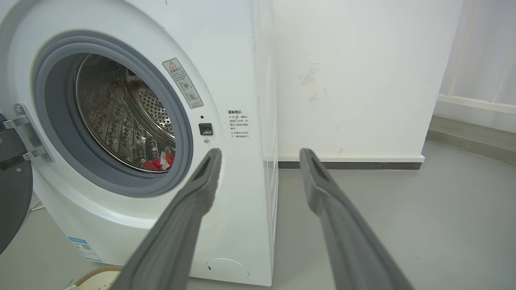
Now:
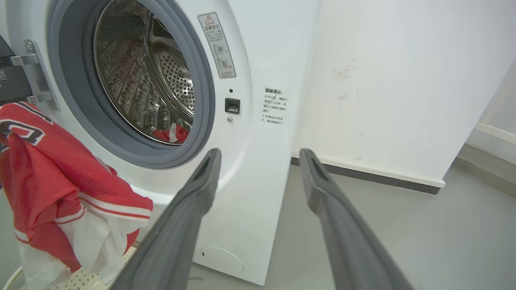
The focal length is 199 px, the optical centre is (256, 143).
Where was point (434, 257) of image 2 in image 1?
[425, 228]
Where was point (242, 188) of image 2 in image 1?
[230, 198]
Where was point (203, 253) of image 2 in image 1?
[209, 267]
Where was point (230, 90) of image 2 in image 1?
[201, 116]
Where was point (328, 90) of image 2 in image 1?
[299, 94]
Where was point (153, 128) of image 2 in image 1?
[143, 160]
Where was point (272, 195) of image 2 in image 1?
[256, 199]
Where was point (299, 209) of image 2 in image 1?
[295, 209]
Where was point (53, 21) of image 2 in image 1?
[37, 84]
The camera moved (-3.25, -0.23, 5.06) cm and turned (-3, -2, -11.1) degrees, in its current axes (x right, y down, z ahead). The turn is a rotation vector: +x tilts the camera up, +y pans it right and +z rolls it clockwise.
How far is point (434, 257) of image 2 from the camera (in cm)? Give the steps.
Same point in image 1: (425, 228)
Lens distortion: too large to triangulate
Depth by eye ≈ 61.3 cm
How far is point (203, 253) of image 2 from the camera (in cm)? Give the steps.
Same point in image 1: (209, 267)
Lens distortion: small
With the camera's turn undone = (209, 267) rotated by (3, 2, 11.1) degrees = (196, 242)
Parallax in y = 242 − 253 = -11 px
Pixels from centre = 242 − 143 = 99 px
Depth = (focal length × move down − pixels from centre × move ahead) / parallax = (199 × (-0.23) − 99 × 5.06) / (-11) = (-45.77 − 500.94) / (-11) = -546.71 / (-11) = 49.7 cm
